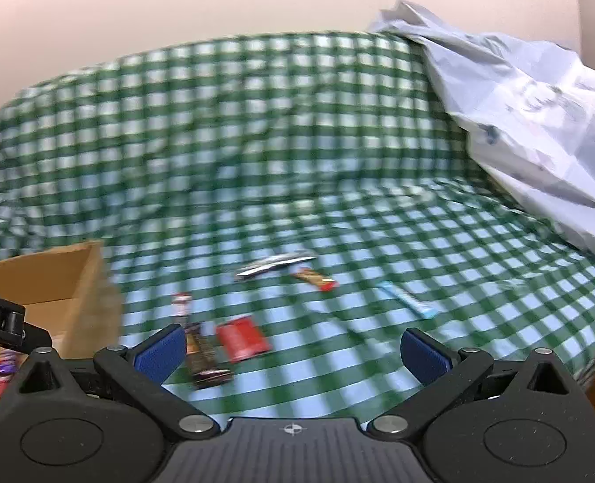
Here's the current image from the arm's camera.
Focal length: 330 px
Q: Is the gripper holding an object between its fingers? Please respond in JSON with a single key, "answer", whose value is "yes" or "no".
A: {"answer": "no"}
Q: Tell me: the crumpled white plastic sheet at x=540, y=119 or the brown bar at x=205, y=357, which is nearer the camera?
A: The brown bar is nearer.
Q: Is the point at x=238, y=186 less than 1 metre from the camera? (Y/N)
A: Y
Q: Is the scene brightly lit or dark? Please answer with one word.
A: Bright
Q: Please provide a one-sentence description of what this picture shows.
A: A dark two-fingered gripper is positioned before a green-and-white checkered cloth on which several small packaged items lie, with part of a cardboard box at the left and a crumpled white sheet at the upper right.
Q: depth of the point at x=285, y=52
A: It's 0.714 metres away.
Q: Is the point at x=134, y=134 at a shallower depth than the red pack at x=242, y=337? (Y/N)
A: N
